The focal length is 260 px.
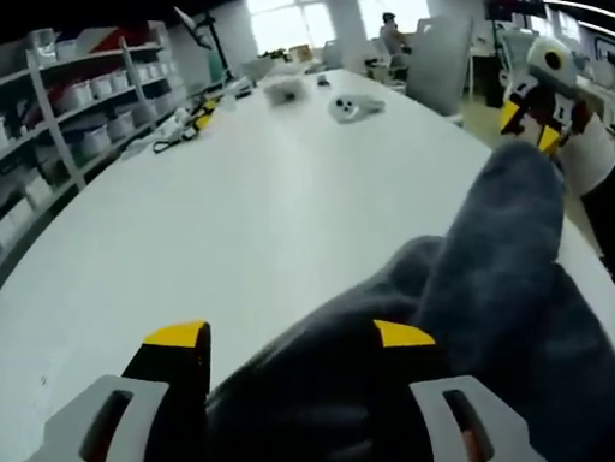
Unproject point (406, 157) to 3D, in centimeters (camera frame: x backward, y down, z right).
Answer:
(-33.0, -10.1, 14.2)

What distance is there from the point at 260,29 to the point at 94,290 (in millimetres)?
5699

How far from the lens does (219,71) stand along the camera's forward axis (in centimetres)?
141.3

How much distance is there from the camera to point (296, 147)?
1.436 ft

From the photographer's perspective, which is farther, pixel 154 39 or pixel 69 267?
pixel 154 39

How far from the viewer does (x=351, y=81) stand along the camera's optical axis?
2.983ft

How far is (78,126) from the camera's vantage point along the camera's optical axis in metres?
1.889

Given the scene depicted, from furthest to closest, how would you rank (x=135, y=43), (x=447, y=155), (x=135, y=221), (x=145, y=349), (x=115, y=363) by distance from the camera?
(x=135, y=43) → (x=135, y=221) → (x=447, y=155) → (x=115, y=363) → (x=145, y=349)

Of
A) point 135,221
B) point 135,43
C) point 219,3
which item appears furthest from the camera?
point 219,3

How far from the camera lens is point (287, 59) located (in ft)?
9.697

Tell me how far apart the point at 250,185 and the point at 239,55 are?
5.504 metres

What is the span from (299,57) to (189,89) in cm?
277.4

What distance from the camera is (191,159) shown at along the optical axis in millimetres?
543

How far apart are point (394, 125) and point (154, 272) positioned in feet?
1.495

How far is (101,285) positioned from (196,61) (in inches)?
217.14

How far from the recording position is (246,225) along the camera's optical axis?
11.28 inches

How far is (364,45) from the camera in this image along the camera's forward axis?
4265mm

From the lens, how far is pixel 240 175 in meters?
0.399

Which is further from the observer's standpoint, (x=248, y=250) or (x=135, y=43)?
(x=135, y=43)

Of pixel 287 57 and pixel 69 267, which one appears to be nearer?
pixel 69 267

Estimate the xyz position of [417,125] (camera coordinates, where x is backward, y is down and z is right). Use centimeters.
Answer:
(-41.1, -18.8, 20.7)

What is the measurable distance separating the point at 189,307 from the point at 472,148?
1.384ft

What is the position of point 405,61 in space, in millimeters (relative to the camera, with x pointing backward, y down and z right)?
(-3145, -2585, 1615)
